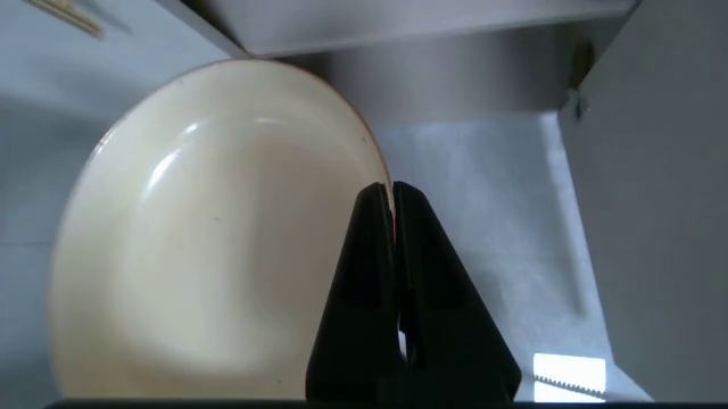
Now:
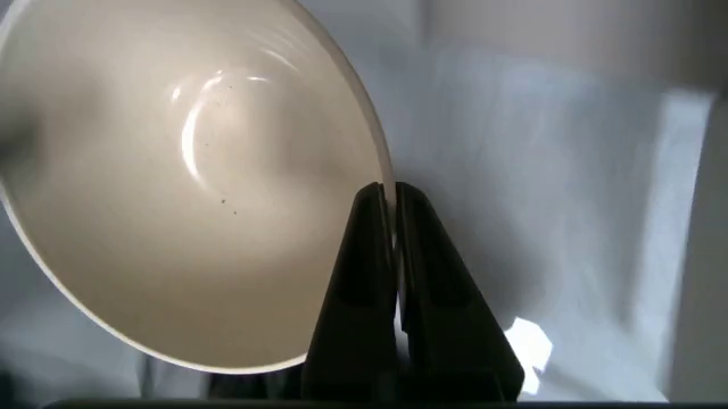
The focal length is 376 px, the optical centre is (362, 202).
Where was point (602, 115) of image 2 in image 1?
[498, 143]
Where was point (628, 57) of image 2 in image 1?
[481, 99]
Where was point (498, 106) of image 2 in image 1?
[416, 156]
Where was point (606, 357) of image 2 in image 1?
[573, 349]
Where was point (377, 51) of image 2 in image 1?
hidden
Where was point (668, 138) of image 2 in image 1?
[555, 147]
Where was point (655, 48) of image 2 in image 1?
[498, 88]
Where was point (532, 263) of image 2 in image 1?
[483, 279]
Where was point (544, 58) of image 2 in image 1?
[422, 115]
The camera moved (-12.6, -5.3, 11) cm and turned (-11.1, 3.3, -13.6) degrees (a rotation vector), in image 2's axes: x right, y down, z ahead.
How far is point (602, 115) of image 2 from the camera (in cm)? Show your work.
Match in image 1: (498, 143)
Lens distortion: small
Without the rotation = (498, 143) rotated by (11.1, -3.3, 13.6) degrees = (498, 100)
Disparity in x = 498 - 602 = -104 px
Pixels from centre = 498 - 362 = 136 px
Depth = (focal length * move right - pixels from centre * move ahead) / disparity = (376 * (-12.6) - 136 * 11) / (-104) = (-4737.6 - 1496) / (-104) = -6233.6 / (-104) = 59.9 cm
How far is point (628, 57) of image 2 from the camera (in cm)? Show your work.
Match in image 1: (481, 99)
Lens distortion: small
Without the rotation = (481, 99) rotated by (11.1, -3.3, 13.6) degrees = (495, 50)
Disparity in x = 495 - 628 = -133 px
Pixels from centre = 495 - 362 = 133 px
Depth = (focal length * move right - pixels from centre * move ahead) / disparity = (376 * (-12.6) - 133 * 11) / (-133) = (-4737.6 - 1463) / (-133) = -6200.6 / (-133) = 46.6 cm
